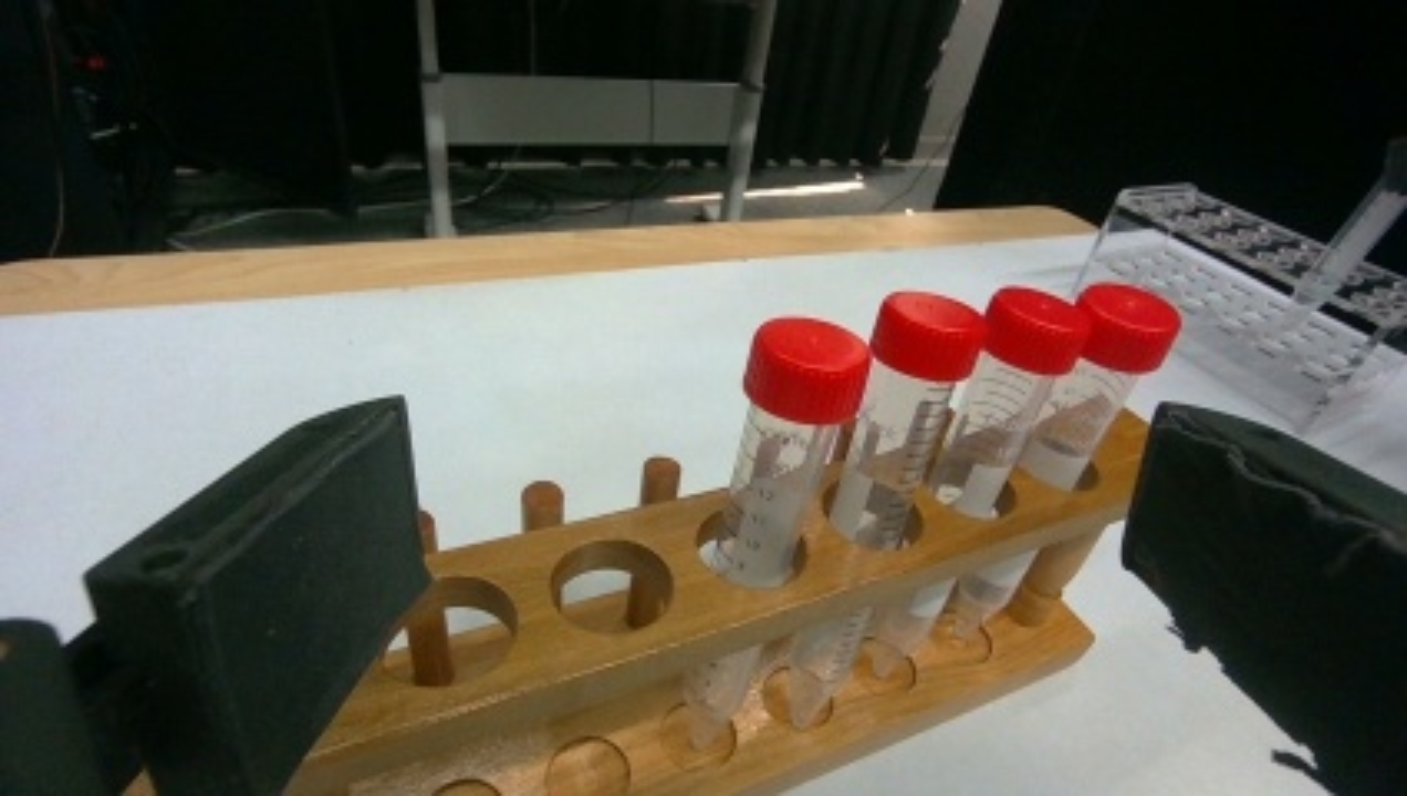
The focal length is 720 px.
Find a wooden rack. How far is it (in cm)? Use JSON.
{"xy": [539, 711], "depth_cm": 12.0}
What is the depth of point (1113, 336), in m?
0.150
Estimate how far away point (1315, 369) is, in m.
0.375
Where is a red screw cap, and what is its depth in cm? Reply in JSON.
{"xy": [924, 339], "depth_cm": 13.4}
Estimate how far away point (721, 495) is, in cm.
15.8
